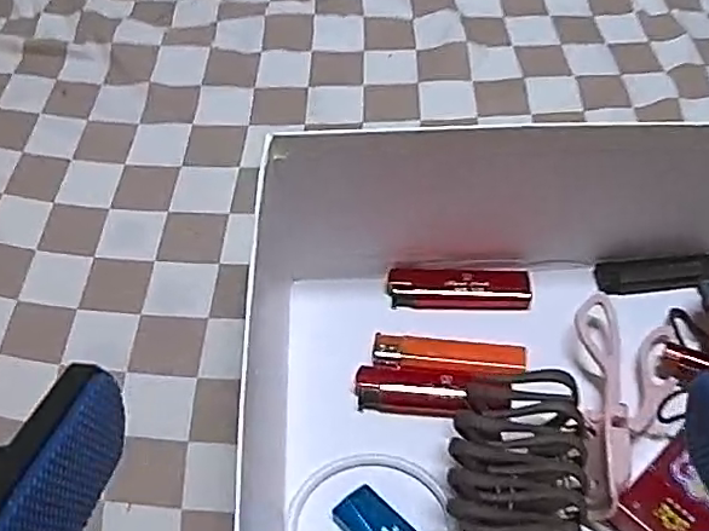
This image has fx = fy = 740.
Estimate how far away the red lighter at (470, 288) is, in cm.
41.6
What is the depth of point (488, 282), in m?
0.41
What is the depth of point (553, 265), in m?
0.43
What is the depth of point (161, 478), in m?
0.34
